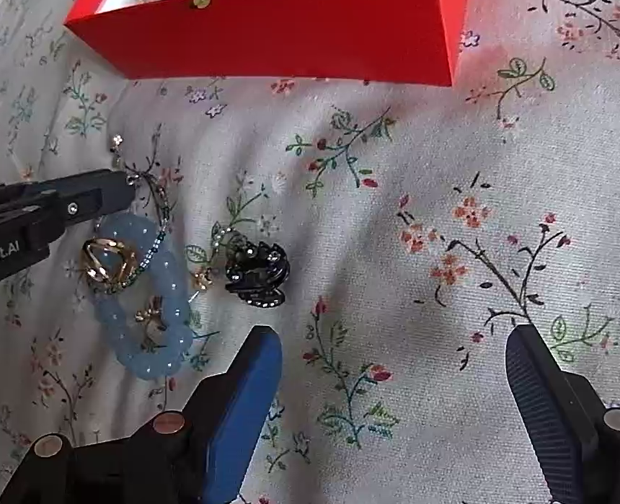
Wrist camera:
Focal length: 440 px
need distance the red box seen at (295, 37) to the point at (447, 68)
I need it in inches. No need to be exact.
=> 2
Please tell me the depth of the point at (574, 141) as seen from the camera. I need it in inches. No need to be exact.
=> 5
Find the depth of the point at (567, 92). I need it in inches. No need to be exact.
=> 5
What is the distance between the camera and the point at (268, 43), in inches? No need to be exact.
=> 6
Estimate how far the point at (567, 92) lies from the point at (282, 14) in the physical scene. I need it in inches. No need to be exact.
=> 4
